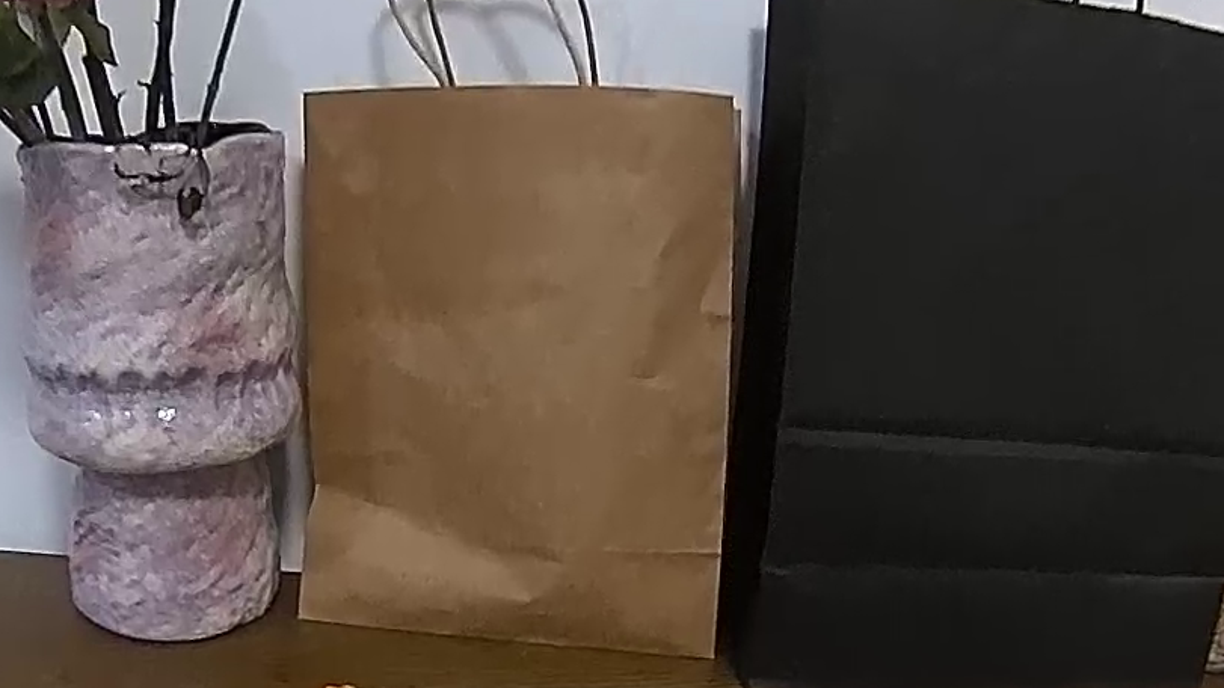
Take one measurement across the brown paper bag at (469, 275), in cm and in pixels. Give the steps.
Real span ≈ 20.4 cm
Endpoints: (304, 269), (730, 286)
Span in the image = √((730 - 304)² + (286 - 269)²) = 426 px
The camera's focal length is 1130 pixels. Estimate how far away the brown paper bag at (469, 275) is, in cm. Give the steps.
Depth = focal length × real span / span in the image = 1130 × 20.4 / 426 = 54.1 cm
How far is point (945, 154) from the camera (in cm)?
43.2
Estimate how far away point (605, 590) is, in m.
0.535
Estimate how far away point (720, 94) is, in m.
0.535
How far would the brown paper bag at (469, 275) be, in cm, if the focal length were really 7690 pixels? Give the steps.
Depth = focal length × real span / span in the image = 7690 × 20.4 / 426 = 368.3 cm
